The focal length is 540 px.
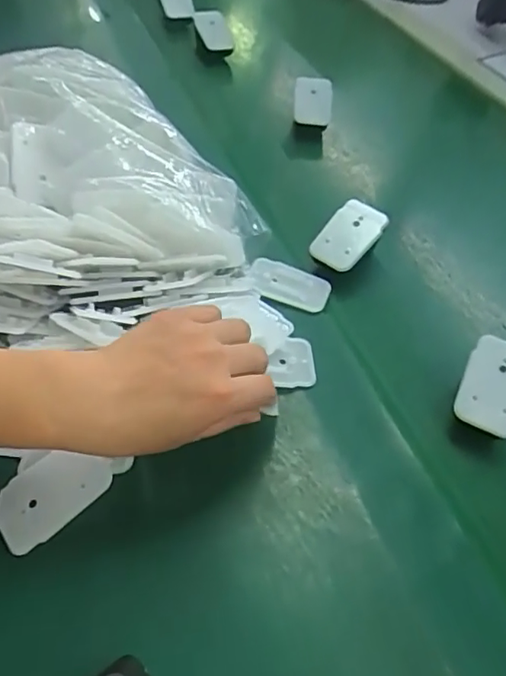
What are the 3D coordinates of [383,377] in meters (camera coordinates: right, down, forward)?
(0.100, 0.030, 0.413)

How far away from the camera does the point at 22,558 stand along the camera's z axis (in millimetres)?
308

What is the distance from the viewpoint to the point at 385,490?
0.340m

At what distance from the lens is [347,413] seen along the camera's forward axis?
14.87 inches

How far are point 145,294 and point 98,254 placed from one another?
0.044 meters

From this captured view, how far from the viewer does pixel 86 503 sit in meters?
0.320

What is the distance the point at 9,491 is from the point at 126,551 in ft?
0.262

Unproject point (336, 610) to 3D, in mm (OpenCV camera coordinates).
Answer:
(47, 154, 306)

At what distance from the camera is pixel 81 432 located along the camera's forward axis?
0.272m

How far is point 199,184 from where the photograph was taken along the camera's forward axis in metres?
0.400

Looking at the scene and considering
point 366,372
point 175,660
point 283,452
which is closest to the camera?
point 175,660

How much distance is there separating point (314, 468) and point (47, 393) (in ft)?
0.567

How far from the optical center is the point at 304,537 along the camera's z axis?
32.3cm

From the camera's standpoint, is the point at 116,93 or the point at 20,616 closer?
the point at 20,616

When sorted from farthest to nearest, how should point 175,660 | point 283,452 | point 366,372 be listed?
point 366,372, point 283,452, point 175,660

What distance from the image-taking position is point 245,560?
1.041ft

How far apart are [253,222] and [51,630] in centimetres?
29.1

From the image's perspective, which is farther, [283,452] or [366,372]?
[366,372]

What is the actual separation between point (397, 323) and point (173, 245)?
19.3cm

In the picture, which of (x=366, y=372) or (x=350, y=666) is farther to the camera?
(x=366, y=372)

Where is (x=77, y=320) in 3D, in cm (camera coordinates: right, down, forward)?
(-11.8, -1.1, 36.1)

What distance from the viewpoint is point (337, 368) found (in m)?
0.403

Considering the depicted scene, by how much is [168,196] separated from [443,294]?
24.0cm
